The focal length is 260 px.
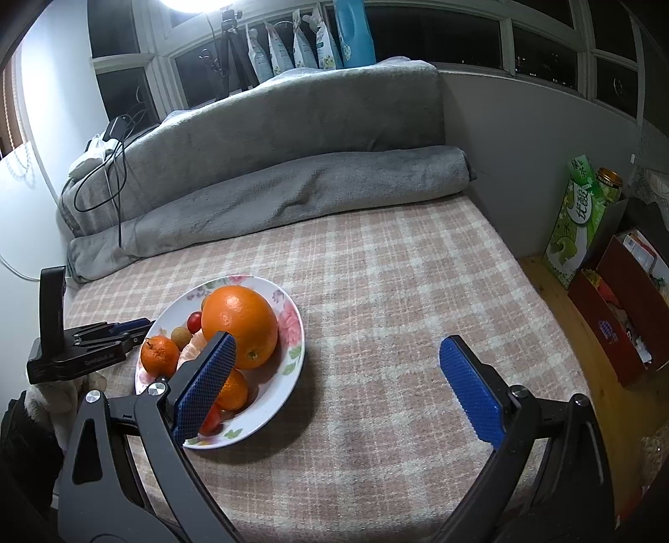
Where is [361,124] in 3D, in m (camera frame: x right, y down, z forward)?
(0.036, -0.199, 0.329)

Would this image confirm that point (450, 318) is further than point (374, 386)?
Yes

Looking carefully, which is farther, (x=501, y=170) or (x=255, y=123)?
(x=501, y=170)

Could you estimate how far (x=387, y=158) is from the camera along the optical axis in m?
0.34

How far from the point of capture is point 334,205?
356 mm

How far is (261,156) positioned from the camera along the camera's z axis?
353 mm

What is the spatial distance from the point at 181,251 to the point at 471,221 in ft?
1.46

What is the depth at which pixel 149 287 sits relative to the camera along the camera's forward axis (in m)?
0.33

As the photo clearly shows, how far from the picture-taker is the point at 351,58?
0.49 meters

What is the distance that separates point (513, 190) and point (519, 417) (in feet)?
1.65

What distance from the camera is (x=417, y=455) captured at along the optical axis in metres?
0.14

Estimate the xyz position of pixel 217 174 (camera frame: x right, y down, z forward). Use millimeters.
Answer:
(-189, -143, 364)

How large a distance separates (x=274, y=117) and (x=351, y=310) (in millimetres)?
279

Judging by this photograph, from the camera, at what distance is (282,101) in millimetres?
299

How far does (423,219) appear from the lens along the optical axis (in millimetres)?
326

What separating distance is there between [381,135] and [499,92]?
0.22 m

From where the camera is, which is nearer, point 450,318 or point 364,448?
point 364,448
